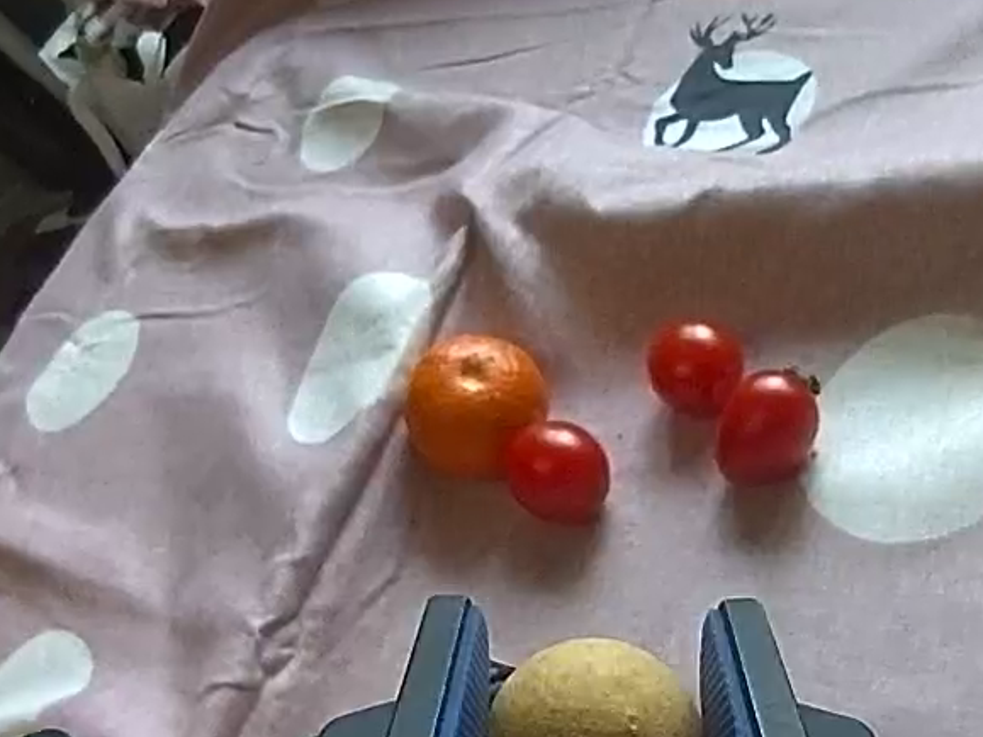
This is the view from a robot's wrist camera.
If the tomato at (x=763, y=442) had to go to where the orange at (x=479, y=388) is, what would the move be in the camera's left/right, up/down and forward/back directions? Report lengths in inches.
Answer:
3.0 in to the left, 0.5 in up, 1.2 in forward
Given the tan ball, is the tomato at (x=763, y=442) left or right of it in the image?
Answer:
right
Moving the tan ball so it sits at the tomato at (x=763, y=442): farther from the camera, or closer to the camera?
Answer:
farther
